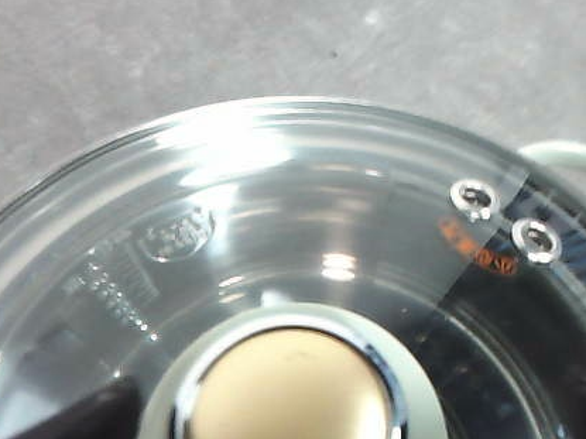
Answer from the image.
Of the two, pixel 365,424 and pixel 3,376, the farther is pixel 3,376.
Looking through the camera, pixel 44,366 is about 21 cm away.
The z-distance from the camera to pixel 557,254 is 19 cm.
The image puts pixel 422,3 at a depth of 44 cm.
